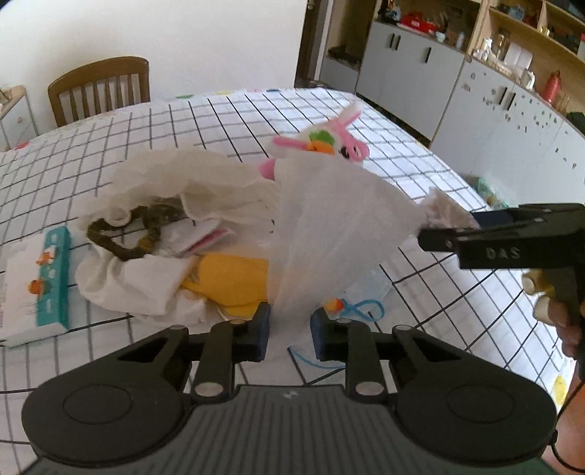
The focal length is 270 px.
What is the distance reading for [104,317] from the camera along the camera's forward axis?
181 mm

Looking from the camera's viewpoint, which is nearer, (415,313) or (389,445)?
(389,445)

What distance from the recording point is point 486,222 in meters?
0.220

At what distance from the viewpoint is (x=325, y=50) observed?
8.152 ft

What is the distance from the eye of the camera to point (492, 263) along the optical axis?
0.433ft

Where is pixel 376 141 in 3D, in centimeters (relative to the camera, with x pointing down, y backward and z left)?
(-17.4, -43.2, -14.9)

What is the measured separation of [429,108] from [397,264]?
2073 millimetres

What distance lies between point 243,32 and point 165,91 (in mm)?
433

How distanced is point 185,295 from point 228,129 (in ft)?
0.959

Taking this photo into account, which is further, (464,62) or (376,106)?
(376,106)

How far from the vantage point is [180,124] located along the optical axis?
39.0cm

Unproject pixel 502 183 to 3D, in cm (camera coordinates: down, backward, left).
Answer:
(-40.8, -143.1, -146.1)

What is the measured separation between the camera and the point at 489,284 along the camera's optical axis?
258 millimetres

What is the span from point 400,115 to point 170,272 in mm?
2392

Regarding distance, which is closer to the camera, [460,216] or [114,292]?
[114,292]

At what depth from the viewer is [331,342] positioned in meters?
0.093

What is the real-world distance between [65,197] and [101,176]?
0.193ft

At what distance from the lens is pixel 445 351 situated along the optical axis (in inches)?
2.78

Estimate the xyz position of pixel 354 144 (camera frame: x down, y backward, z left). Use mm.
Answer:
(-95, -247, -62)

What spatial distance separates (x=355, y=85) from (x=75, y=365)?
2.858 metres

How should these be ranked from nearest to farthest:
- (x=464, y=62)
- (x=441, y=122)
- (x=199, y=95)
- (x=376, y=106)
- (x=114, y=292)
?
(x=114, y=292), (x=199, y=95), (x=464, y=62), (x=441, y=122), (x=376, y=106)

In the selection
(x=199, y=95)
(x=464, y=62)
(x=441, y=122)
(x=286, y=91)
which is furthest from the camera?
(x=441, y=122)

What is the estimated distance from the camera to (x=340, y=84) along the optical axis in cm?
249.5
